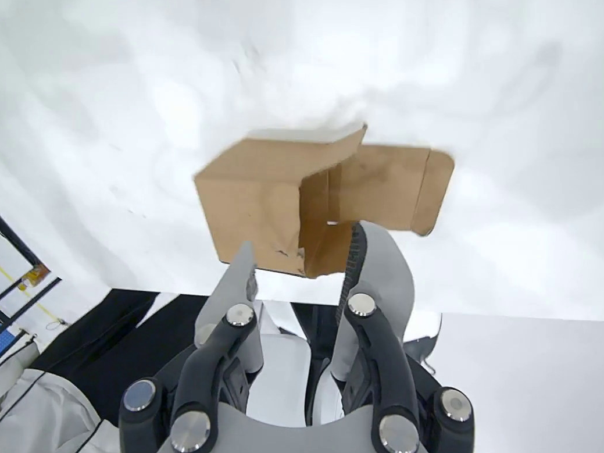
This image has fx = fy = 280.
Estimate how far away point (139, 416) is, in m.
0.07
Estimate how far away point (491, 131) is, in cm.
18.7
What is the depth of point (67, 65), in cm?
25.2
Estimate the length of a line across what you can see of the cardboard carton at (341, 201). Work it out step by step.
True size: about 19.7 cm
Endpoints: (205, 215), (445, 191)
Size in pixels = sqrt((445 - 205)^2 + (215 - 191)^2) = 241 px
